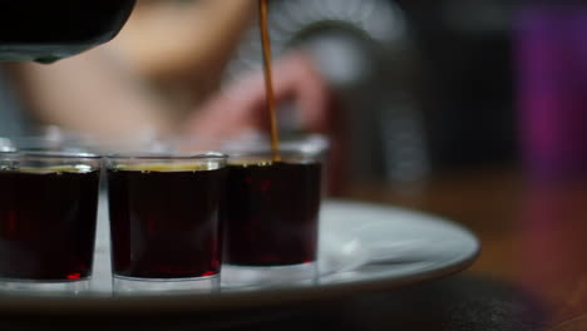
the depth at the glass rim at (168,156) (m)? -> 0.397 m
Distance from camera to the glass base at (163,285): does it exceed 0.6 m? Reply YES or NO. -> NO
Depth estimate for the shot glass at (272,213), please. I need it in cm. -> 44.8 cm
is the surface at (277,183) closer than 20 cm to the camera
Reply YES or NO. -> NO
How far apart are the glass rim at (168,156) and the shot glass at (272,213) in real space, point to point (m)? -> 0.068 m
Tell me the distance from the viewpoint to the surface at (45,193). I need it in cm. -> 38.6 cm
